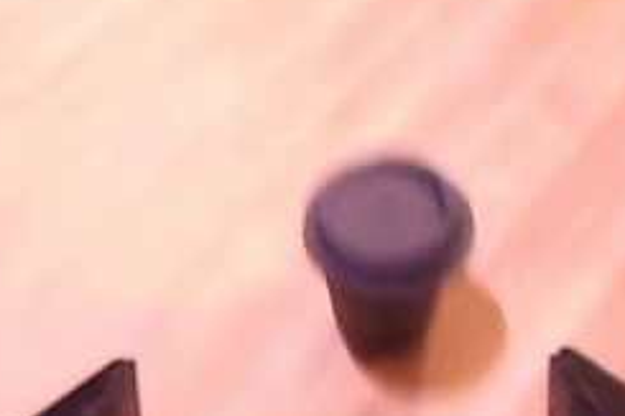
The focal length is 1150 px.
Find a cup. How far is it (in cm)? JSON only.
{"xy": [391, 225], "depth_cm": 23.6}
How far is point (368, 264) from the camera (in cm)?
23.0
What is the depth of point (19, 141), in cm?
30.6
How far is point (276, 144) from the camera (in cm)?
30.5
